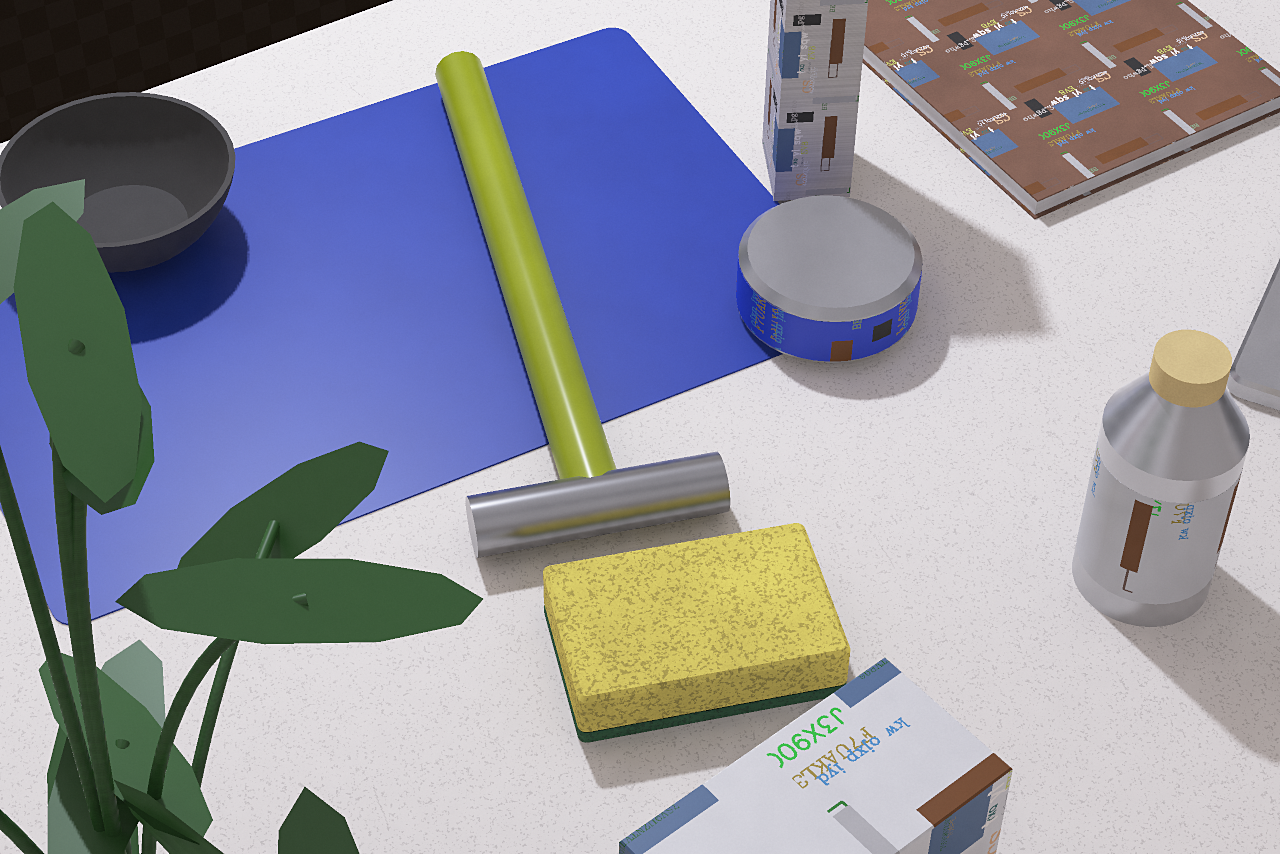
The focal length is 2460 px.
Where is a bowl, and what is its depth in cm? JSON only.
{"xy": [128, 171], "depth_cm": 120.9}
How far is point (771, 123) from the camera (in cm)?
120.0
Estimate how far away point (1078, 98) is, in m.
1.251
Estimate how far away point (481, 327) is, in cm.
114.7
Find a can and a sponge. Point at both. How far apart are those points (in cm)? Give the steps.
Can: pixel (828, 279), depth ≈ 112.1 cm
Sponge: pixel (694, 631), depth ≈ 98.7 cm
Offset across the image ≈ 16.2 cm
Depth offset = 112.1 - 98.7 = 13.4 cm
Total distance = √(offset across the image² + depth offset²) = √(16.2² + 13.4²) = 21.0 cm
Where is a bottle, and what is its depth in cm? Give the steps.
Pixel: (1162, 485)
Edges: (1093, 461), (1235, 493)
Size in pixels = √((1235 - 1093)² + (493 - 461)²) = 146 px
Actual size ≈ 5.7 cm
Distance = focal length · actual size / size in pixels = 2460 · 5.7 / 146 = 96.0 cm
